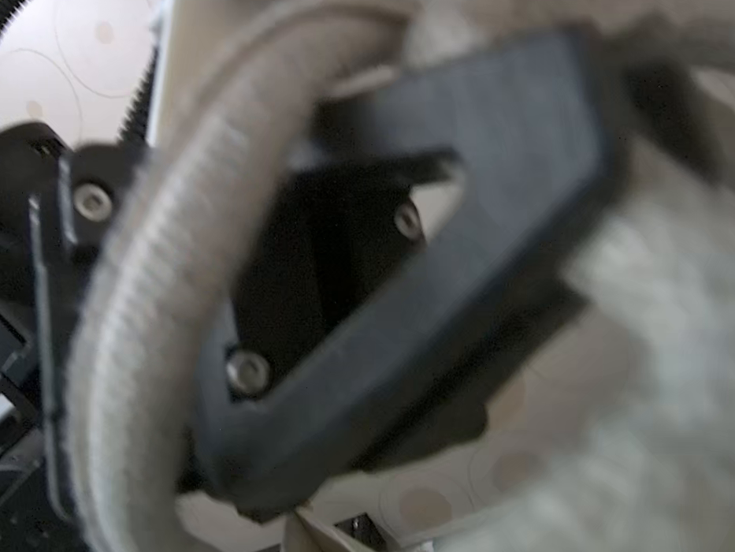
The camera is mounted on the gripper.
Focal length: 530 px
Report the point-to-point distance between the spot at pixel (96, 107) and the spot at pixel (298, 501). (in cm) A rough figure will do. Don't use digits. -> fifty centimetres
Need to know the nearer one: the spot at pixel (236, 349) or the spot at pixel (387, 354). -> the spot at pixel (387, 354)
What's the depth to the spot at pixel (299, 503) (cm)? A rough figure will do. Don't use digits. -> nine centimetres
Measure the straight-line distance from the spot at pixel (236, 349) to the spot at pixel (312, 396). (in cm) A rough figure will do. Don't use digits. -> two centimetres
